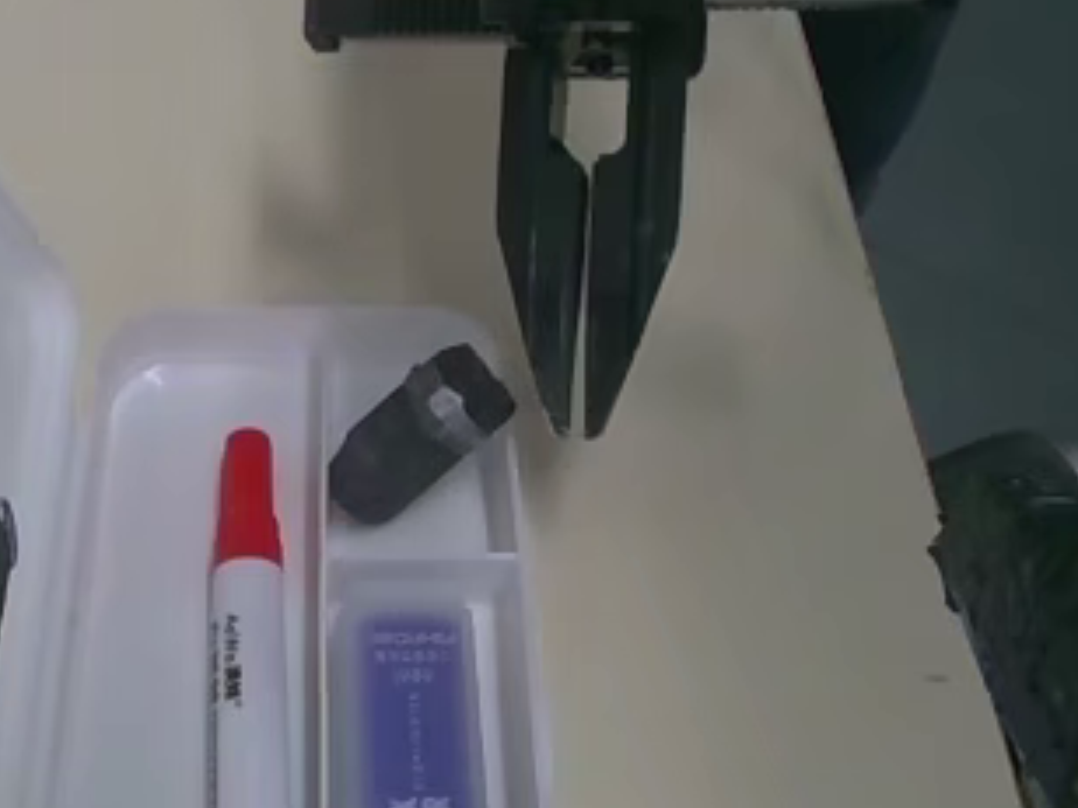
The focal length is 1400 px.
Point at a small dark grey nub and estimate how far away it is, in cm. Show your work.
Pixel: (421, 428)
Opposite edges: (334, 505), (489, 369)
Apparent size = sqrt((489 - 334)^2 + (505 - 369)^2) = 206 px
Physical size ≈ 4.1 cm
Distance from the camera = focal length * physical size / apparent size = 1400 * 4.1 / 206 = 27.9 cm
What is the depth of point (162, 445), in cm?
28.9
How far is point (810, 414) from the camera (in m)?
0.300
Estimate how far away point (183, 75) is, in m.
0.363
